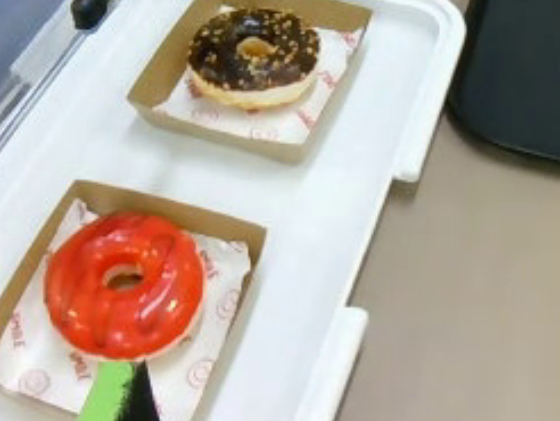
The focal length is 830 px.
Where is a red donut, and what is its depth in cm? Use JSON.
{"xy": [126, 278], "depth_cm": 45.9}
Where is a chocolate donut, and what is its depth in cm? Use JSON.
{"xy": [253, 55], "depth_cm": 58.1}
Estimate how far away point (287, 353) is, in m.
0.452
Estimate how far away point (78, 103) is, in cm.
58.6
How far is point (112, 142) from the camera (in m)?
0.559
